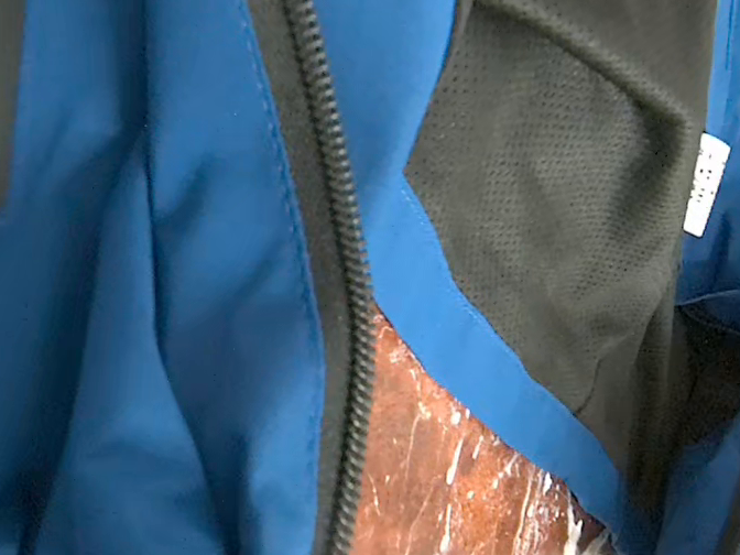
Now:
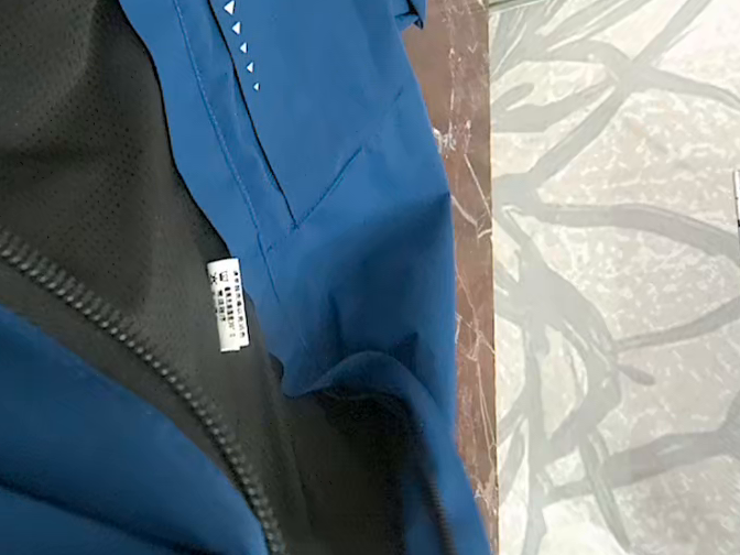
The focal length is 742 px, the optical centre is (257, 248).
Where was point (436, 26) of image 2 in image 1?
out of view
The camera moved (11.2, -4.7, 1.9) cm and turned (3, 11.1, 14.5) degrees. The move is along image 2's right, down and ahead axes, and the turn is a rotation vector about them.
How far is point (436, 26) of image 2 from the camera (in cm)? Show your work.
In image 1: out of view, so can't triangulate
Depth ≈ 62.0 cm
